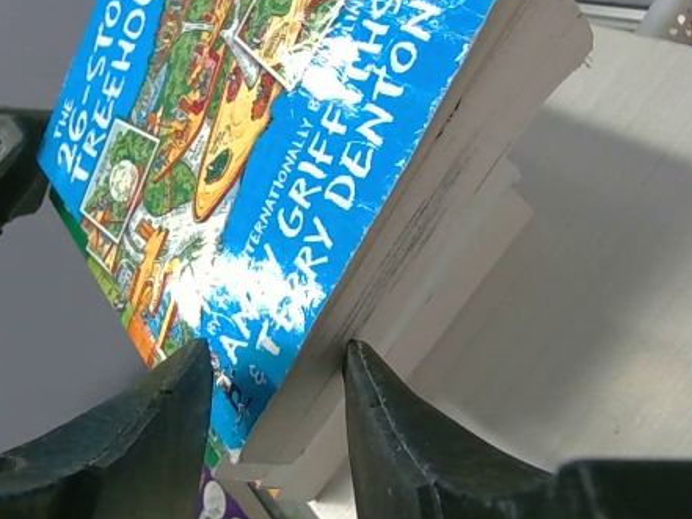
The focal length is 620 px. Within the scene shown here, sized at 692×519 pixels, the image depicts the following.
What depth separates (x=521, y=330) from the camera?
0.20 m

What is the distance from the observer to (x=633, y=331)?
183 millimetres

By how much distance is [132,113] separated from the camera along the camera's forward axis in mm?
214

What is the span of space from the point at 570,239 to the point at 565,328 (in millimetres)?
30

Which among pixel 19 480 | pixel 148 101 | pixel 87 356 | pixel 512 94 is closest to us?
pixel 19 480

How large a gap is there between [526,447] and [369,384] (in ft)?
0.32

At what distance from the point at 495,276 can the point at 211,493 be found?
0.56 m

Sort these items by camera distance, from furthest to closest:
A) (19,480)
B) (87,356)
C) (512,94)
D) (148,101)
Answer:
(87,356)
(148,101)
(512,94)
(19,480)

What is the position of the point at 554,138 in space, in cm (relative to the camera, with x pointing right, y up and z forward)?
(7.2, 4.2, 22.0)

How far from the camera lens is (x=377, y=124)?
137 millimetres

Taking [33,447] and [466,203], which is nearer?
[33,447]

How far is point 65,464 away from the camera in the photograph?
0.07 meters

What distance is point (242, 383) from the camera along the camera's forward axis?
5.87 inches

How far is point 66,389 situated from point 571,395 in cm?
80.6

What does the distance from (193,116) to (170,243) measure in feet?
0.13

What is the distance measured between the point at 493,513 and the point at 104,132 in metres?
0.22

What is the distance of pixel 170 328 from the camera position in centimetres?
17.4

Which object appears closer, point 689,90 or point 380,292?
point 380,292

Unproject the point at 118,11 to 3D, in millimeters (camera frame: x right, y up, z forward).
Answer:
(-89, 97, 237)

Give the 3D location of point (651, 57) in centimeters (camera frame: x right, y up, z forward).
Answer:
(9.9, 6.5, 20.8)

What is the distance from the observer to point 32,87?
0.66m

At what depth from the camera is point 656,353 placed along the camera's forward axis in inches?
6.96
